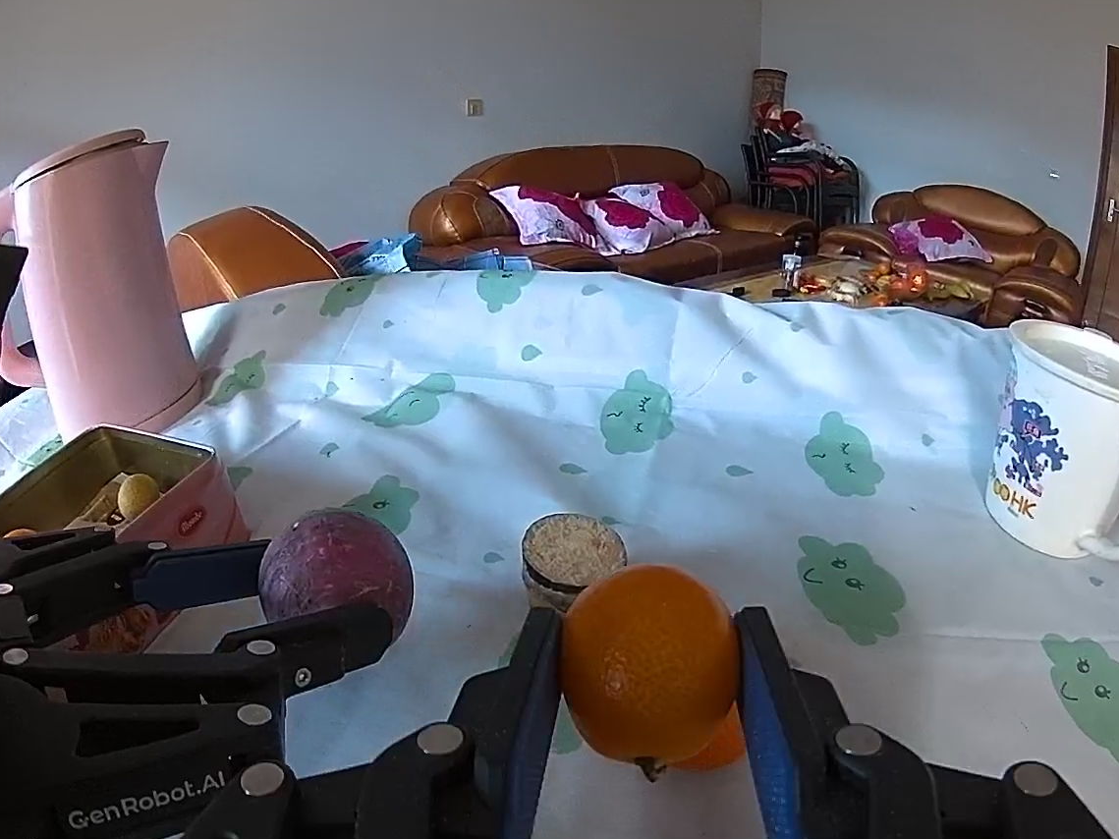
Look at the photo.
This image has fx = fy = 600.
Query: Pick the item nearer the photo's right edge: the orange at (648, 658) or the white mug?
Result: the white mug
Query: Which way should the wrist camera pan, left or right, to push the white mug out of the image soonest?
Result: left
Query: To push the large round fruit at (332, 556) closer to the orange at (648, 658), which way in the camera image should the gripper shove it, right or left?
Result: right
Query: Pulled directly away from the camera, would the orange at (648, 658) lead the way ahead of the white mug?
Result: no
